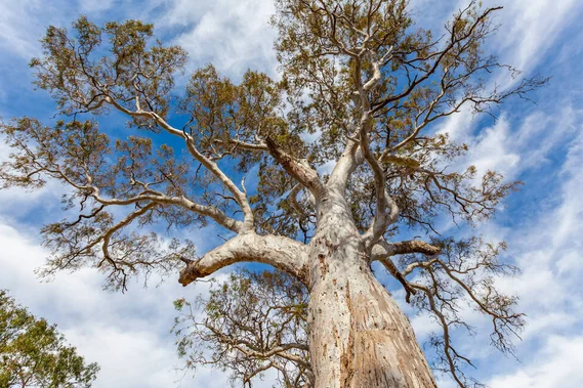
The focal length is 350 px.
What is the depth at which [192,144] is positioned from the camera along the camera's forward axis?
548 centimetres

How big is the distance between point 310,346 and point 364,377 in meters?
0.70

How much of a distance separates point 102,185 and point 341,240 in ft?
17.9

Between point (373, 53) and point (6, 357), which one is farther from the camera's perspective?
point (6, 357)

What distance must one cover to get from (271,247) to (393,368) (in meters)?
2.13

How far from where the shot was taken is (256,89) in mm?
6802

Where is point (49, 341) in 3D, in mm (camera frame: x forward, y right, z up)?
(9473, -6599, -4029)

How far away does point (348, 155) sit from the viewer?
5.66 m

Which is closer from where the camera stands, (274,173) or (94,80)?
(94,80)

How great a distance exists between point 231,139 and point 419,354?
5.06 m

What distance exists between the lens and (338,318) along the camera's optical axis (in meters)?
2.82

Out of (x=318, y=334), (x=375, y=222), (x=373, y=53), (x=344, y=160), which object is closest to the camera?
(x=318, y=334)

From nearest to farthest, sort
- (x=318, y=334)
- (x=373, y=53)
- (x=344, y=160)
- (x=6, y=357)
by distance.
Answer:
(x=318, y=334) < (x=344, y=160) < (x=373, y=53) < (x=6, y=357)

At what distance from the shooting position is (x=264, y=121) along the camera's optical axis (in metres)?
6.77

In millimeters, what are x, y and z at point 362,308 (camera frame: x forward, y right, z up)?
(2822, 567, -922)

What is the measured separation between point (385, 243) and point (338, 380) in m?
2.36

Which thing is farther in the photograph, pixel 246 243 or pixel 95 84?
pixel 95 84

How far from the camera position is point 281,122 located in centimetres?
689

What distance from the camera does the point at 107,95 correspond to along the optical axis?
6.29 metres

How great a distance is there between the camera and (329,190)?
462cm

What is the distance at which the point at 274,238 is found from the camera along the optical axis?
4.24 meters

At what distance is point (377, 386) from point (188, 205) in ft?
12.8

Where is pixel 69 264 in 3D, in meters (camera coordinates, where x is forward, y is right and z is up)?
(6.37, -4.08, -1.30)
